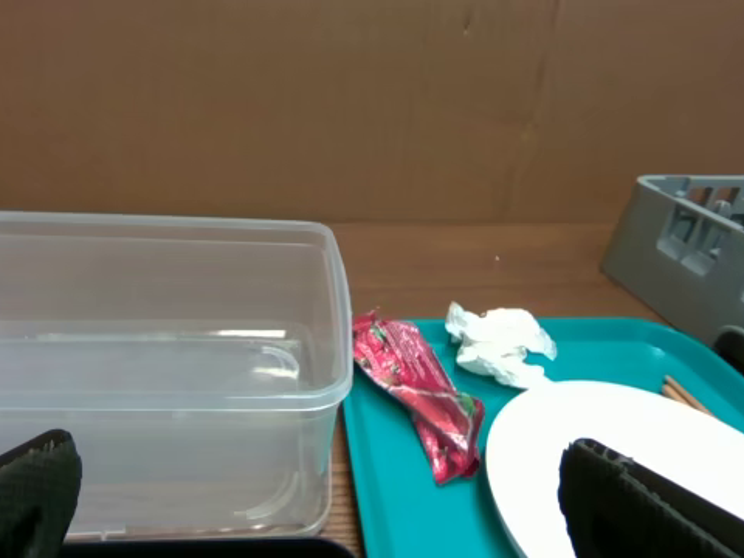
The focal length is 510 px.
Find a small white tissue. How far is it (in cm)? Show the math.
Location: (501, 334)
Edges: (449, 331), (556, 357)
Size in the image = √((556 - 449)² + (357 - 331)²) = 110 px
True size ≈ 7.7 cm
Distance = focal length · true size / size in the image = 510 · 7.7 / 110 = 35.7 cm
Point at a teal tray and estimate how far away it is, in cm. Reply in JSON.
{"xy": [425, 520], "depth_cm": 27.4}
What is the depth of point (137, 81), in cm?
52.7
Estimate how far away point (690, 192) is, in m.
0.532
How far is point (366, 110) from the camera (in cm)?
56.6
